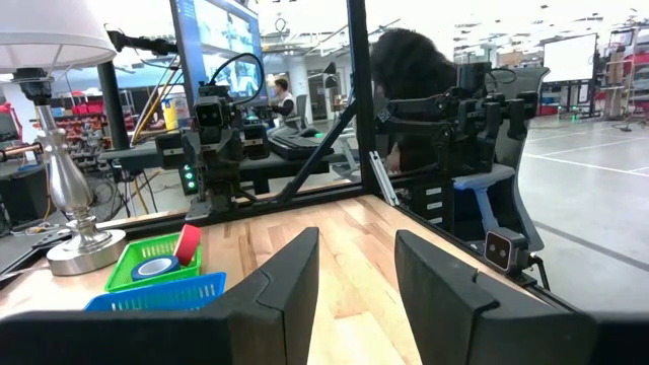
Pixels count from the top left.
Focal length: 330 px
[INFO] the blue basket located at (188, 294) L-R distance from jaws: 17.9 cm to the left.
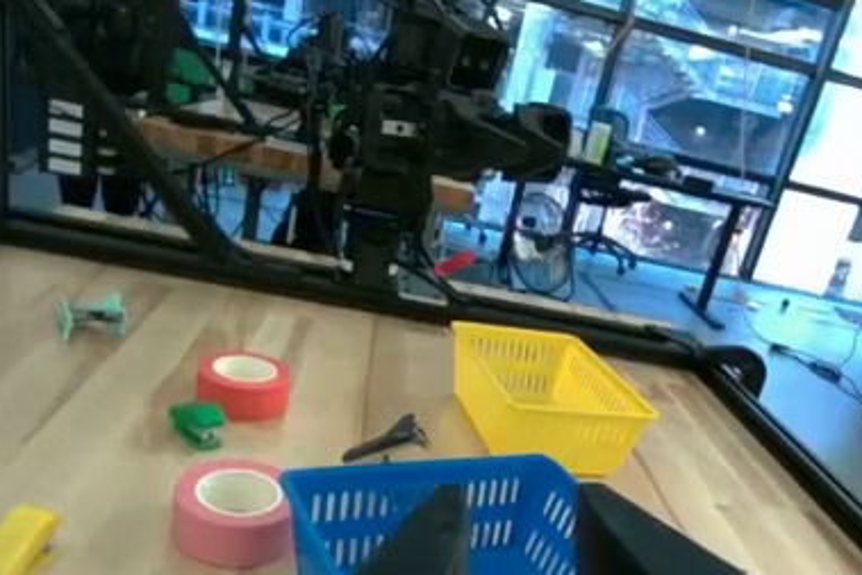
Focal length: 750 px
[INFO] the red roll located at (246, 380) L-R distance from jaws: 15.8 cm to the left.
